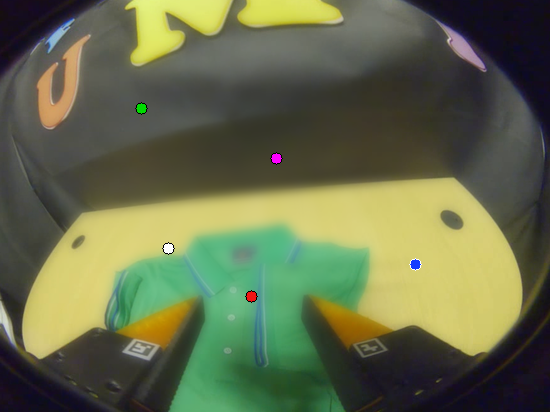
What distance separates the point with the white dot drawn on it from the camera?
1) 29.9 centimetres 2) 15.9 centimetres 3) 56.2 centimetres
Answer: 1
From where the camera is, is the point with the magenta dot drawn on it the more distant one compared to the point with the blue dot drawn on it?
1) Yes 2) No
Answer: 1
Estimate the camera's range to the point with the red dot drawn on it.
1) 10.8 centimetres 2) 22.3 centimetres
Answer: 2
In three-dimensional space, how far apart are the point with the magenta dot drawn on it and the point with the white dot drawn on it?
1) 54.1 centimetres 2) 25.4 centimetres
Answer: 2
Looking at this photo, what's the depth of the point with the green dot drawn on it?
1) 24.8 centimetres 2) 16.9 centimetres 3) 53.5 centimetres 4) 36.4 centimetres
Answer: 1
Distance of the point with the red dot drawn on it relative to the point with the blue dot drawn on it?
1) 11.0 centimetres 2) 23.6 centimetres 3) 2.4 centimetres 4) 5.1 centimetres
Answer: 2
